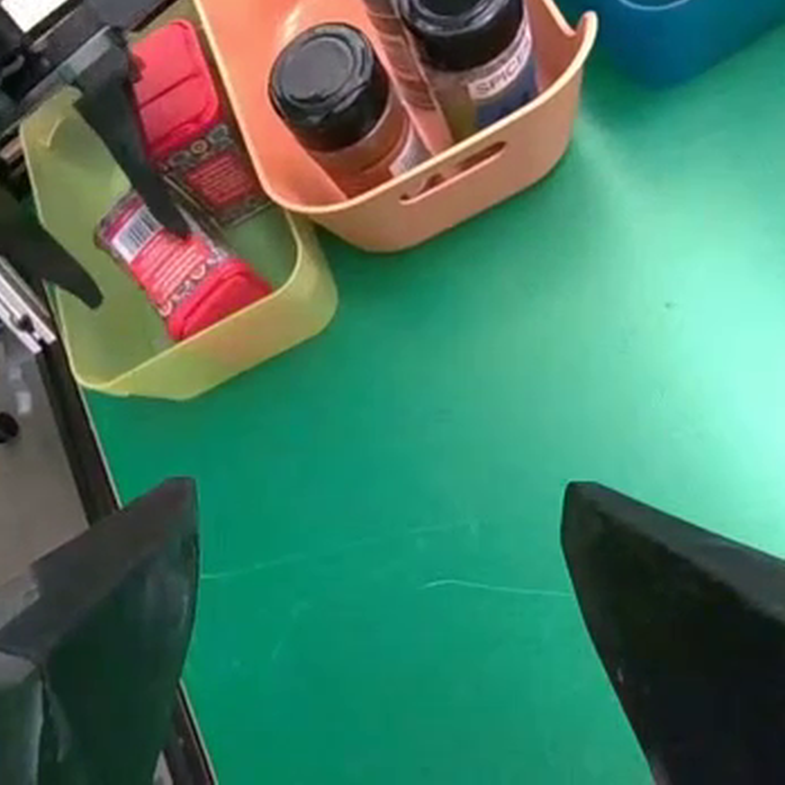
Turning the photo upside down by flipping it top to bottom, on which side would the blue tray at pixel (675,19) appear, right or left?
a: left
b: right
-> b
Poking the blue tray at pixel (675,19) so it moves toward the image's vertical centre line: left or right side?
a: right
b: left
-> a
